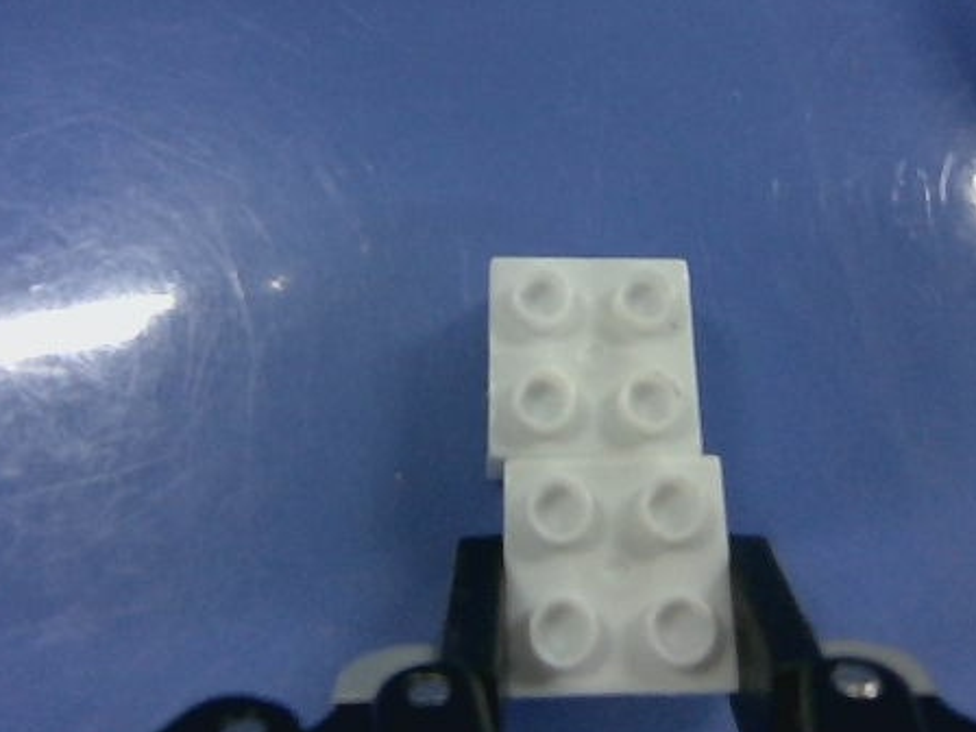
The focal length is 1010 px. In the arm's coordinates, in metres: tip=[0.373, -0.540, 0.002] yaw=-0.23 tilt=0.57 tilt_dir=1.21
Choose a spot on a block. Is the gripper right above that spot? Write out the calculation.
Block: pixel (617, 600)
Where the gripper would land: (612, 600)
Gap right in the image: about -0.001 m
Gap up in the image: about -0.002 m
Image right, in the arm's axes = (cos(yaw), sin(yaw)) = (cos(-0.23), sin(-0.23)) = (0.974, -0.228)
Image up, in the arm's axes = (-sin(yaw), cos(yaw)) = (0.228, 0.974)
Move = gap right * image right + gap up * image up = -0.001 * (0.974, -0.228) + (-0.002) * (0.228, 0.974) = (-0.001, -0.002) m
Goal = tip + move = (0.373, -0.540) + (-0.001, -0.002) = (0.372, -0.542) m
Length of the move = sqrt((-0.001)^2 + (-0.002)^2) = 0.002 m
Lined up (within 0.02 m)? 0.002 < 0.02, so yes
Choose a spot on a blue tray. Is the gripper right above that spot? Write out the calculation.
Blue tray: pixel (251, 22)
Where the gripper would land: (612, 600)
Gap right in the image: about -0.067 m
Gap up in the image: about 0.110 m
Image right, in the arm's axes = (cos(yaw), sin(yaw)) = (cos(-0.23), sin(-0.23)) = (0.974, -0.228)
Image up, in the arm's axes = (-sin(yaw), cos(yaw)) = (0.228, 0.974)
Move = gap right * image right + gap up * image up = -0.067 * (0.974, -0.228) + 0.110 * (0.228, 0.974) = (-0.040, 0.122) m
Goal = tip + move = (0.373, -0.540) + (-0.040, 0.122) = (0.333, -0.418) m
Length of the move = sqrt((-0.040)^2 + 0.122^2) = 0.128 m
Lined up (within 0.02 m)? 0.128 >= 0.02, so no
